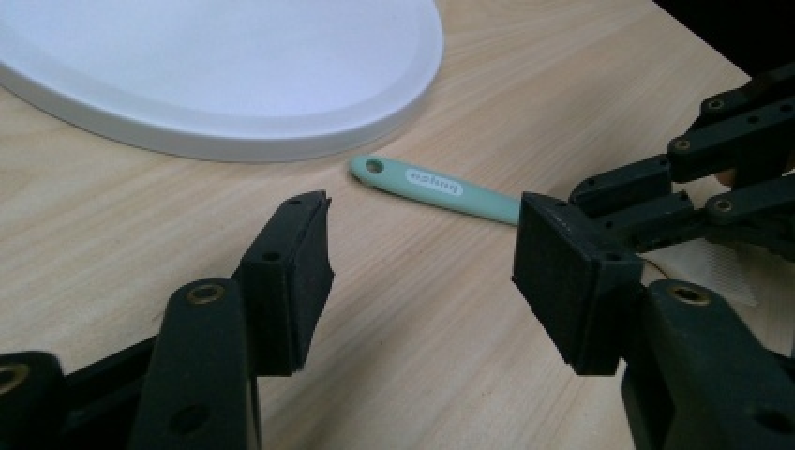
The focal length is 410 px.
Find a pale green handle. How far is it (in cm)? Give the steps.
Position in the image: (407, 180)
Opposite edges: (431, 202), (439, 173)
Span in pixels = √((439 − 431)² + (202 − 173)²) = 30 px
True span ≈ 1.2 cm
Distance = focal length × true span ÷ span in pixels = 410 × 1.2 ÷ 30 = 16.4 cm
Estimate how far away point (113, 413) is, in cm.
5.5
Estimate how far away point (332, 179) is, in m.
0.156
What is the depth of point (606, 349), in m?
0.068
